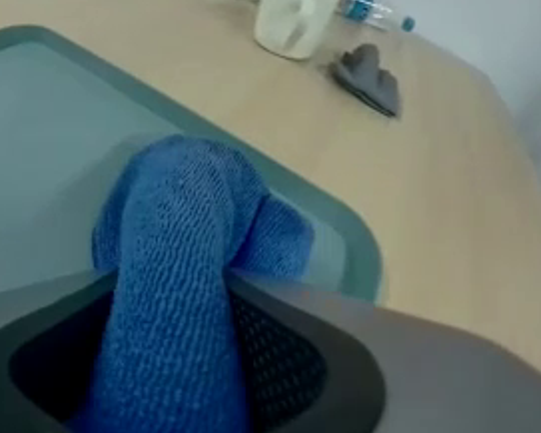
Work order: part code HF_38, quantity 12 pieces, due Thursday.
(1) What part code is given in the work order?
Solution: HF_38
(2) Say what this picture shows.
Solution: It shows a close view from a gripper with a blue cloth at a green tray on a pale table.
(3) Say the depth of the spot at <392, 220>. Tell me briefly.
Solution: It's 222 millimetres away.
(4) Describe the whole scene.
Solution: A gripper at the bottom of the view has a textured blue cloth between its dark fingers, over a grey-green tray. The tray rests on a light wood-coloured table. Further back on the table are a dark grey folded item, a pale container and a clear bottle with a blue cap.
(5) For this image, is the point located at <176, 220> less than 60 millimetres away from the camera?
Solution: No
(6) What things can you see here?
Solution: A blue cloth, a green tray, a folded dark grey item, a clear plastic bottle, a pale plastic container and a wooden-looking table.
